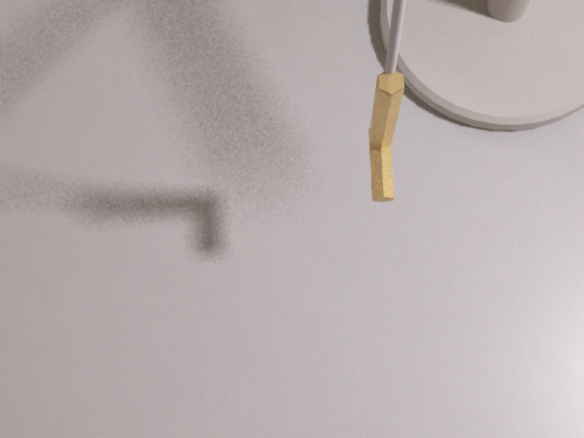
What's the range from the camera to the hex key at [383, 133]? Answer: 29.1 cm.
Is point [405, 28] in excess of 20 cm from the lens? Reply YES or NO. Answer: YES.
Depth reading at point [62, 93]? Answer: 45.6 cm.
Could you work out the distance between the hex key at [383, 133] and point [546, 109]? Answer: 16.7 cm.
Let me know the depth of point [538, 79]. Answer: 42.8 cm.
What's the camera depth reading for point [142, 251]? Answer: 43.0 cm.
